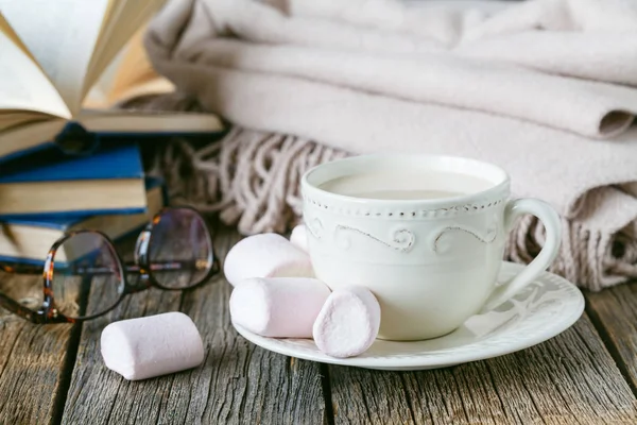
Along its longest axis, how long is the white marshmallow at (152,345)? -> 45 mm
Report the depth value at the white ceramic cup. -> 535 mm
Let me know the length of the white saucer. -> 147 mm
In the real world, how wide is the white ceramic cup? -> 110 mm
